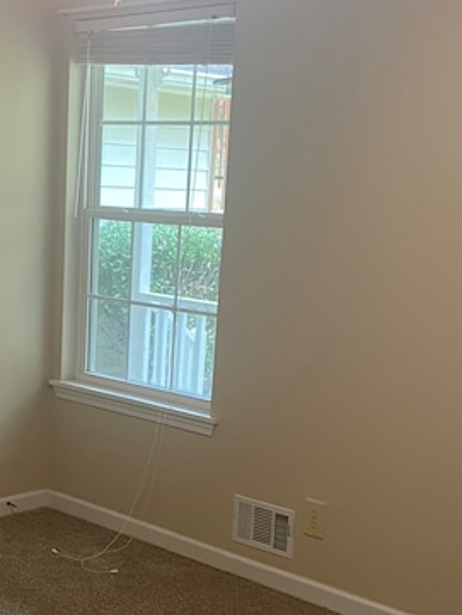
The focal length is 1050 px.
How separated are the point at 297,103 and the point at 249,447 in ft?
4.06

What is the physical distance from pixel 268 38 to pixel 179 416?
143 cm

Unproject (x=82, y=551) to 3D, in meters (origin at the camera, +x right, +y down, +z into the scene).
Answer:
(-0.59, 0.98, 4.09)

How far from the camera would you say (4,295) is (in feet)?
14.5

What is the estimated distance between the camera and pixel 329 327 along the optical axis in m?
3.68

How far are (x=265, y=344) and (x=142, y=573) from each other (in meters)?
0.99

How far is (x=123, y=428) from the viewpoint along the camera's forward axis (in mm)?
4347

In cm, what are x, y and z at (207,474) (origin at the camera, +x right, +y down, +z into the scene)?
(-9, 65, 406)

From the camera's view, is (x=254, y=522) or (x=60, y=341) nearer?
(x=254, y=522)

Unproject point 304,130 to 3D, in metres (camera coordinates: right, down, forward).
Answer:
(0.24, -0.60, 3.72)

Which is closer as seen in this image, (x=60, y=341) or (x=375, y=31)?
(x=375, y=31)

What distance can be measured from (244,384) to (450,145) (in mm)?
1131

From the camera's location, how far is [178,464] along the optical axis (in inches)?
164

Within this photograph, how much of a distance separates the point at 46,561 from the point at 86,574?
20cm

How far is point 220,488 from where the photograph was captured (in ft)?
13.2

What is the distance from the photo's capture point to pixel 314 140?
3696mm

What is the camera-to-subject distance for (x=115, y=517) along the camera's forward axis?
4375 mm

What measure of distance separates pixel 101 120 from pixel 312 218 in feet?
4.02

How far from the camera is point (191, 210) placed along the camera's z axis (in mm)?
4121

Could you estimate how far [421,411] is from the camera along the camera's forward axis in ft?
11.3
